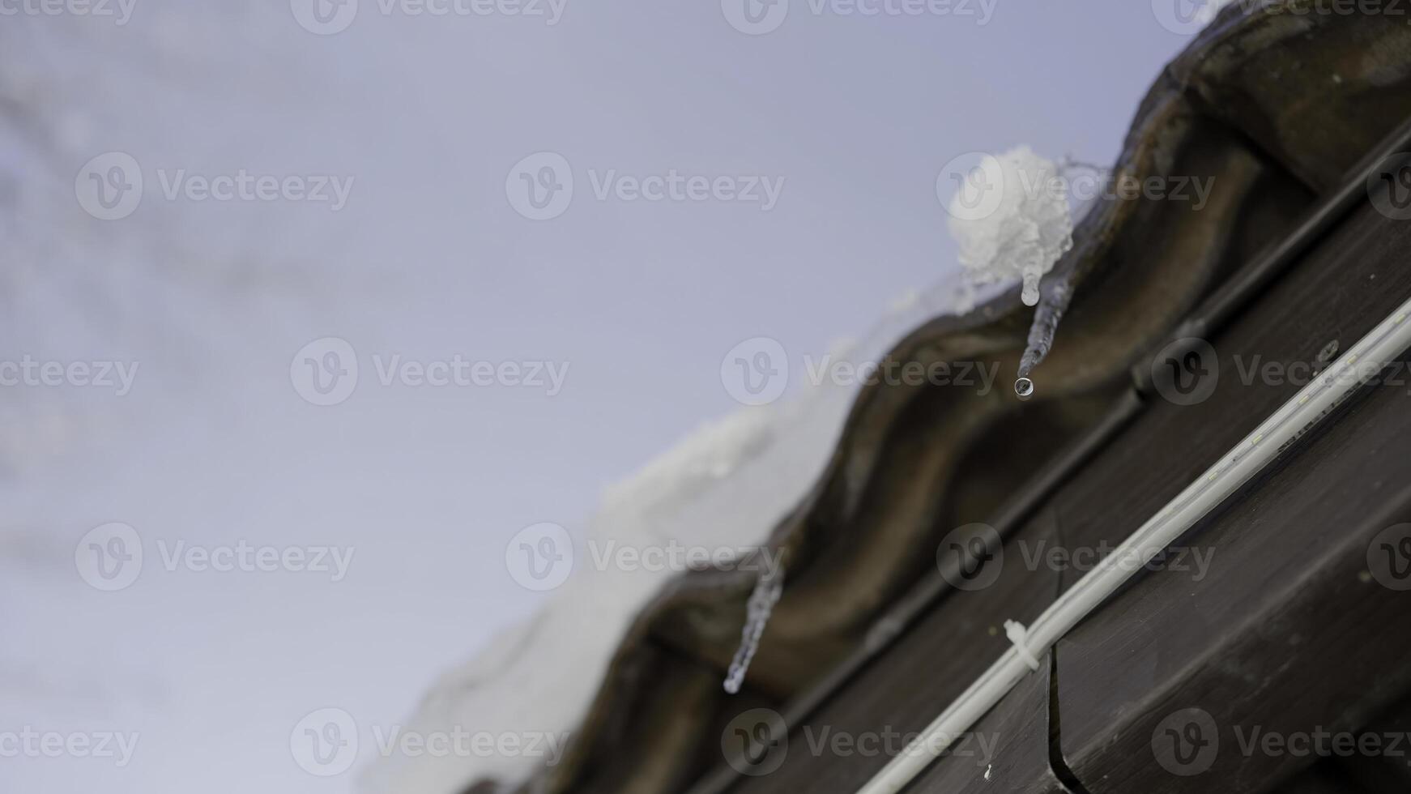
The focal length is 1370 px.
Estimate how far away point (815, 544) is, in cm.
79.1
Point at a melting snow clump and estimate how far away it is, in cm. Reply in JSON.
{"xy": [1012, 219], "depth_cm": 73.3}
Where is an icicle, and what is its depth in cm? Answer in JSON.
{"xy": [755, 624], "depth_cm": 80.1}
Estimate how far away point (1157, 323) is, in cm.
72.4
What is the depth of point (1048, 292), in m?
0.702
